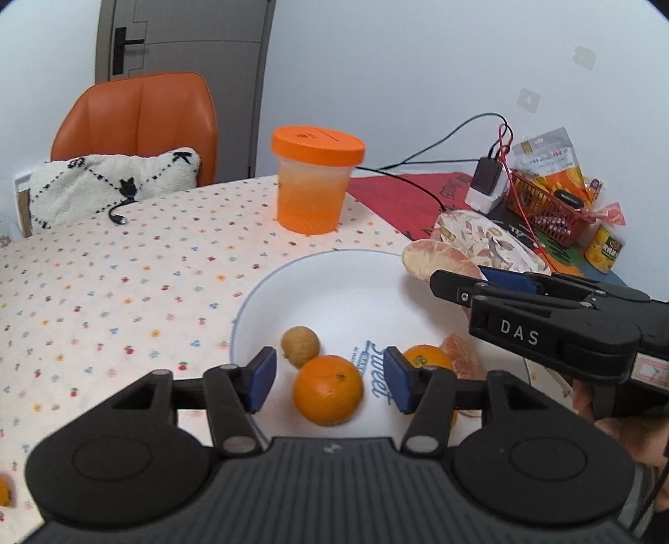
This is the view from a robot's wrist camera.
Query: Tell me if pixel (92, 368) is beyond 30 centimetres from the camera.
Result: No.
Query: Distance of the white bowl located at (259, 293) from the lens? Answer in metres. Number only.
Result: 0.21
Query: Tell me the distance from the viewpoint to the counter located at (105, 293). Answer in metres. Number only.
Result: 0.23
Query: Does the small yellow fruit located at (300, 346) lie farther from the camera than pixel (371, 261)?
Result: No.
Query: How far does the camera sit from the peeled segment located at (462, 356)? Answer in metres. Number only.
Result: 0.21
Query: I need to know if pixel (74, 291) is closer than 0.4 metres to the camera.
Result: Yes.
